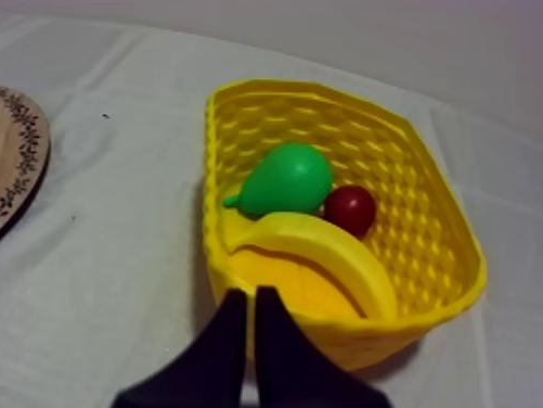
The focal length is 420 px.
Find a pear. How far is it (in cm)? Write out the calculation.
Pixel: (287, 186)
Opposite edges: (261, 215), (320, 152)
Apparent size = √((320 − 261)² + (215 − 152)²) = 86 px
True size ≈ 7.1 cm
Distance from the camera = focal length × true size ÷ apparent size = 420 × 7.1 ÷ 86 = 34.7 cm
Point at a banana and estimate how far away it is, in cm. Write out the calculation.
Pixel: (297, 234)
Opposite edges: (253, 224), (392, 291)
Apparent size = √((392 − 253)² + (291 − 224)²) = 154 px
True size ≈ 11.9 cm
Distance from the camera = focal length × true size ÷ apparent size = 420 × 11.9 ÷ 154 = 32.5 cm
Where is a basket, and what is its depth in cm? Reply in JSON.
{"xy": [267, 112], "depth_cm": 34.0}
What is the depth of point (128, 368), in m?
0.247
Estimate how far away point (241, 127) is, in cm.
33.9
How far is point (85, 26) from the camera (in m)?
0.557
